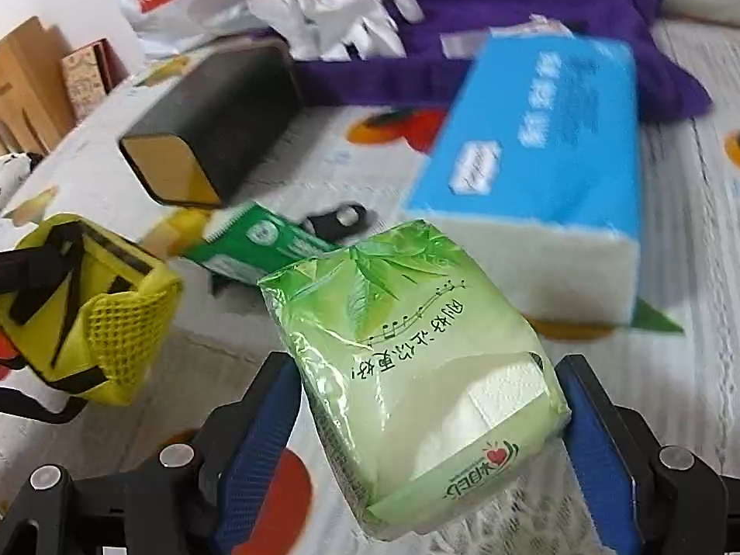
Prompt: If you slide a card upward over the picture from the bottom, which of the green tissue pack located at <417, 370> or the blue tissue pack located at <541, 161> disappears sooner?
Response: the green tissue pack

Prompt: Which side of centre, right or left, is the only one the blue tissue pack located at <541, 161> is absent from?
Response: left

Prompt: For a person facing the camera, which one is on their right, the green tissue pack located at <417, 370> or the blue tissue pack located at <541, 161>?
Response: the green tissue pack

